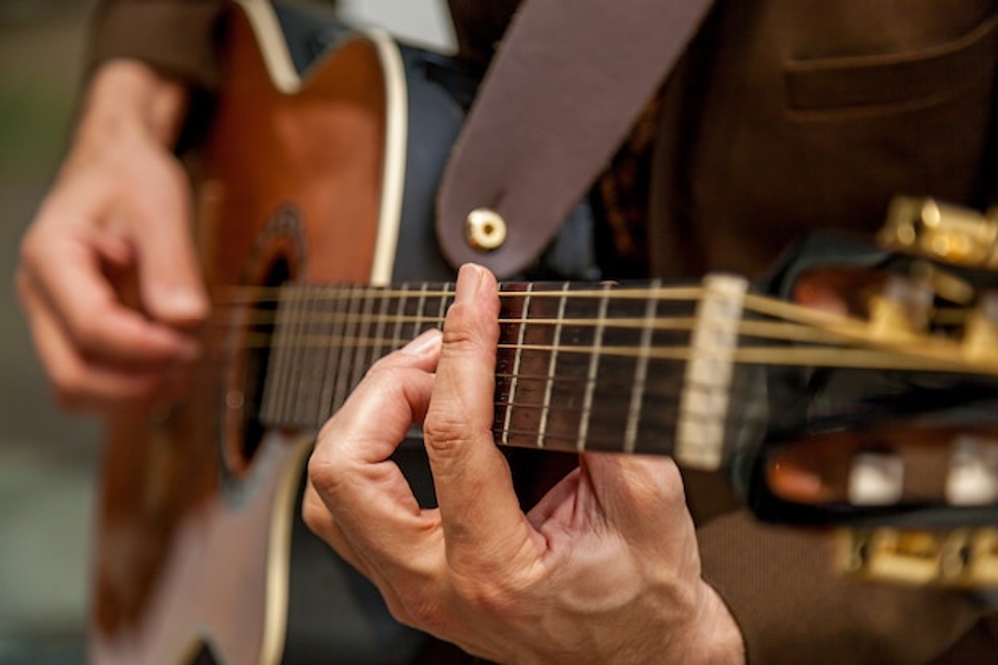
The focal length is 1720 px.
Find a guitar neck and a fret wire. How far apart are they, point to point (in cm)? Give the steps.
Guitar neck: pixel (542, 359), depth ≈ 58.5 cm
Fret wire: pixel (640, 380), depth ≈ 53.7 cm
Gap across the image ≈ 3.0 cm
Depth gap = 58.5 − 53.7 = 4.8 cm
Straight-line distance = √(gap across the image² + depth gap²) = √(3.0² + 4.8²) = 5.7 cm
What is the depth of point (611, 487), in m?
0.597
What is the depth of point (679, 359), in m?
0.519
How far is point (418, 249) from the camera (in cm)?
77.2
